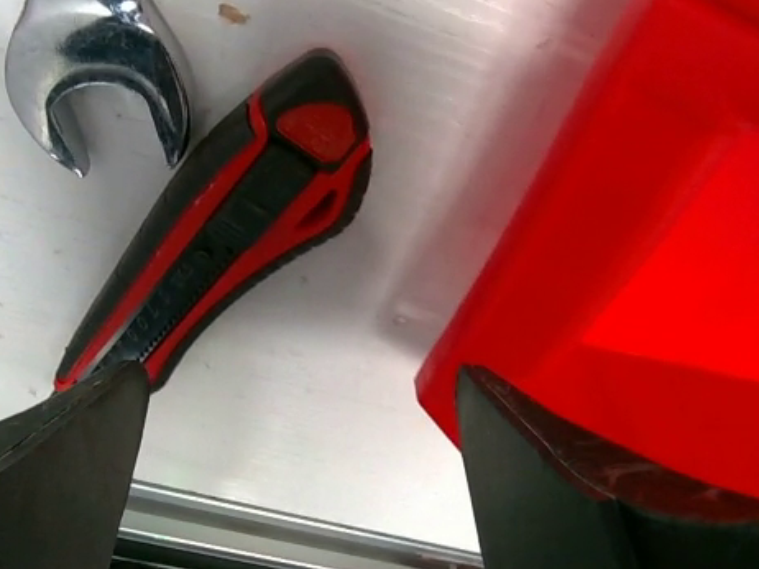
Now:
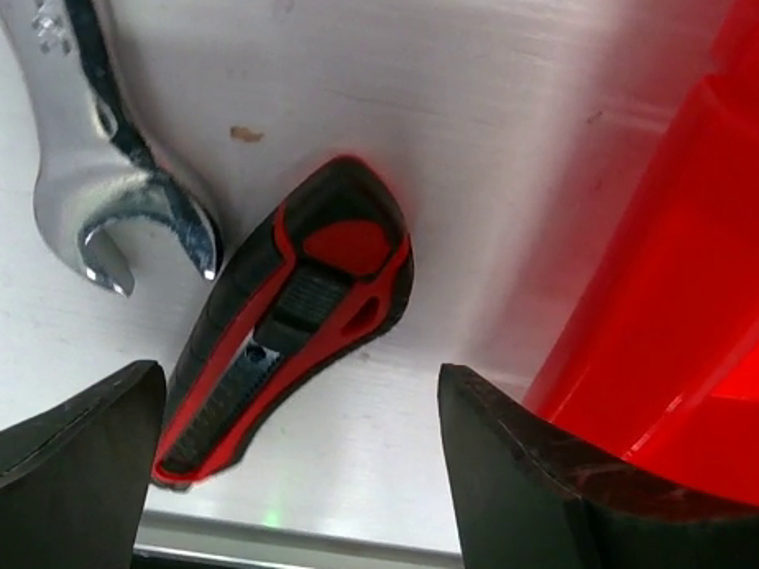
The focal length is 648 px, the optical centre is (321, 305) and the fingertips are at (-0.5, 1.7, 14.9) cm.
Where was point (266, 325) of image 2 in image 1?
[223, 214]
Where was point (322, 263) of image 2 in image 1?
[291, 145]
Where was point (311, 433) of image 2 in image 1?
[234, 369]
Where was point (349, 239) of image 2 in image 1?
[320, 122]
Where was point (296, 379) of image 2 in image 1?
[240, 283]
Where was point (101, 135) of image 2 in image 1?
out of view
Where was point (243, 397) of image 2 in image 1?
[182, 305]
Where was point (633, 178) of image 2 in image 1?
[568, 103]
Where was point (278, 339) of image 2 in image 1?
[232, 231]
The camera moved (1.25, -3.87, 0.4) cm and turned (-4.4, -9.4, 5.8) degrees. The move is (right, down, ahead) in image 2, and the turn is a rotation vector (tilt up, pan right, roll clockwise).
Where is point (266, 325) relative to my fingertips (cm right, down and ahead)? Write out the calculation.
In image 1: (223, 214)
Lens distortion: small
Without the rotation = (223, 214) rotated by (4.4, 9.4, -5.8) degrees = (318, 169)
Disparity in y = 169 - 325 = -156 px
Pixels from centre = 169 - 305 = -136 px
Depth = (focal length * move down - pixels from centre * move ahead) / disparity = (648 * (-3.87) - (-136) * 0.4) / (-156) = (-2507.76 - (-54.4)) / (-156) = -2453.36 / (-156) = 15.7 cm
Right of the camera = (x - centre x) * depth / focal length = (266 - 321) * 15.7 / 648 = -1.3 cm
Down from the camera = (y - centre y) * depth / focal length = (325 - 305) * 15.7 / 648 = 0.5 cm
From the fingertips = (right, down, depth) - fingertips = (-1.3, 0.5, 15.7) - (-0.5, 1.7, 14.9) = (-0.8, -1.2, 0.8) cm
Would closing now pinch that exact spot? maybe
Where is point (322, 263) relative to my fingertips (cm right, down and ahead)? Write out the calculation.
In image 1: (291, 145)
Lens distortion: small
Without the rotation = (291, 145) rotated by (4.4, 9.4, -5.8) degrees = (379, 89)
Disparity in y = 89 - 263 = -174 px
Pixels from centre = 89 - 305 = -216 px
Depth = (focal length * move down - pixels from centre * move ahead) / disparity = (648 * (-3.87) - (-216) * 0.4) / (-174) = (-2507.76 - (-86.4)) / (-174) = -2421.36 / (-174) = 13.9 cm
Right of the camera = (x - centre x) * depth / focal length = (322 - 321) * 13.9 / 648 = 0.0 cm
Down from the camera = (y - centre y) * depth / focal length = (263 - 305) * 13.9 / 648 = -0.9 cm
From the fingertips = (right, down, depth) - fingertips = (0.0, -0.9, 13.9) - (-0.5, 1.7, 14.9) = (0.5, -2.6, -1.0) cm
Would closing now pinch that exact spot? no
